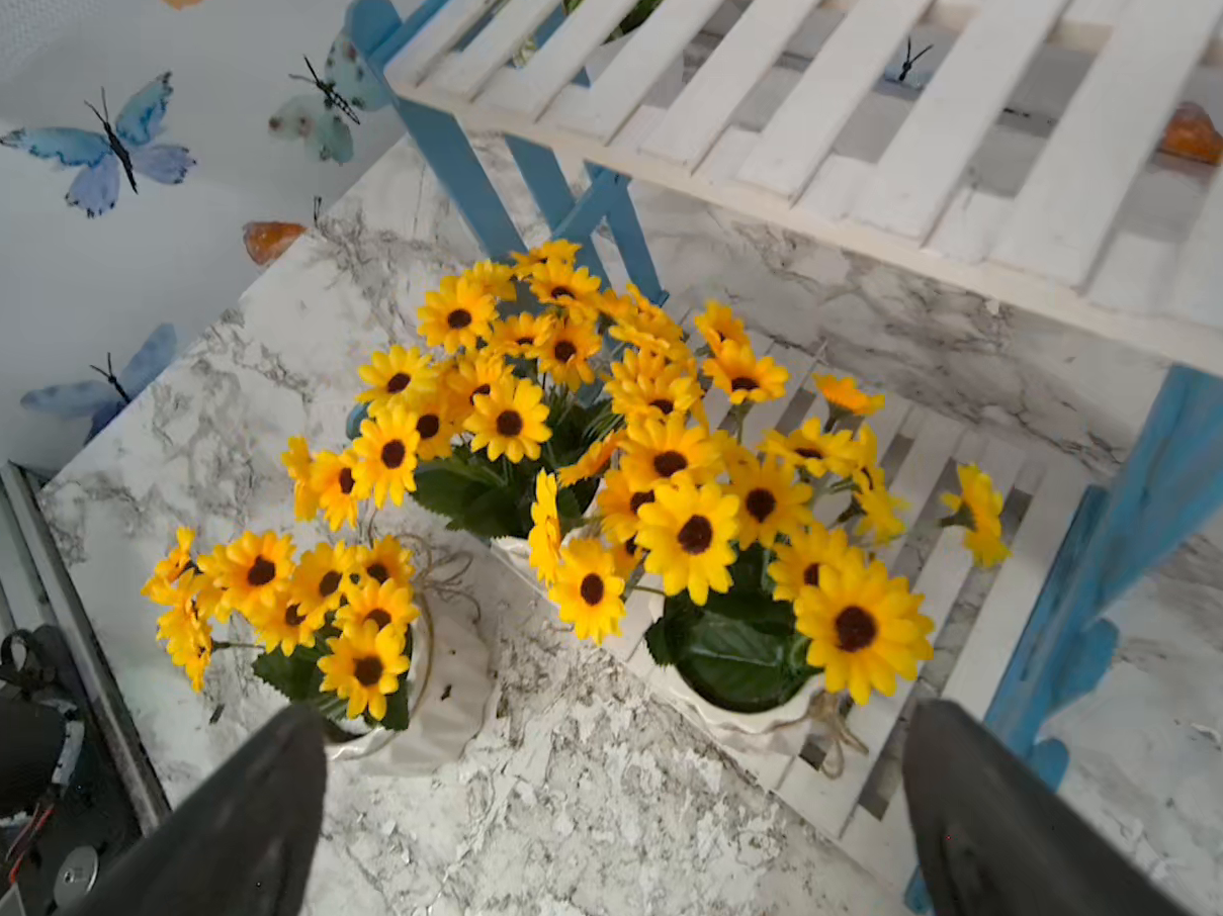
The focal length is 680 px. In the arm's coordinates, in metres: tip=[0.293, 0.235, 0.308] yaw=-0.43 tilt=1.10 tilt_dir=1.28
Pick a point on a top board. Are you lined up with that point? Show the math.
Top board: pixel (938, 106)
Spot straight below the gripper: (767, 840)
Gap right in the image ≈ 0.081 m
Gap up in the image ≈ 0.134 m
Image right, in the arm's axes = (cos(yaw), sin(yaw)) = (cos(-0.43), sin(-0.43)) = (0.909, -0.417)
Image up, in the arm's axes = (-sin(yaw), cos(yaw)) = (0.417, 0.909)
Move = gap right * image right + gap up * image up = 0.081 * (0.909, -0.417) + 0.134 * (0.417, 0.909) = (0.130, 0.088) m
Target = tip + move = (0.293, 0.235) + (0.130, 0.088) = (0.423, 0.323) m
Length of the move = sqrt(0.130^2 + 0.088^2) = 0.157 m
Lined up (within 0.02 m)? 0.157 >= 0.02, so no
